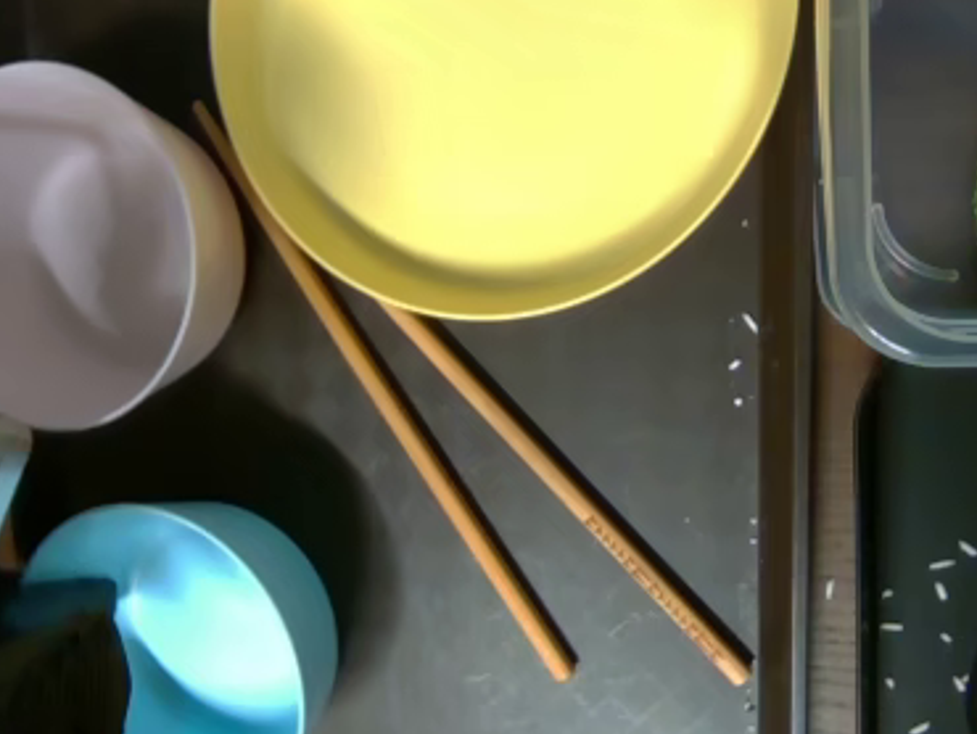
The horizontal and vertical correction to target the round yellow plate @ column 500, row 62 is 13 millimetres to the left and 48 millimetres up.
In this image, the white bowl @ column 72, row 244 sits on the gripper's left.
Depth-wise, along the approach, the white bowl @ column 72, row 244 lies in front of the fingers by 245 millimetres.
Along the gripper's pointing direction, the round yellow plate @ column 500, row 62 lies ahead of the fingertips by 218 millimetres.
